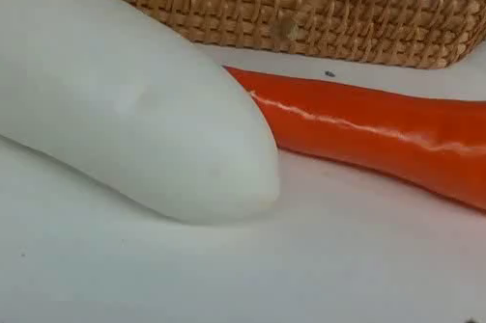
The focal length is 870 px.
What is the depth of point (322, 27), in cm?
33.6
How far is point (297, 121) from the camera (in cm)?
30.3
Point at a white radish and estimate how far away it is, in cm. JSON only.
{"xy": [48, 62], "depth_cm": 25.9}
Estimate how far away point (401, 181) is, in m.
0.330
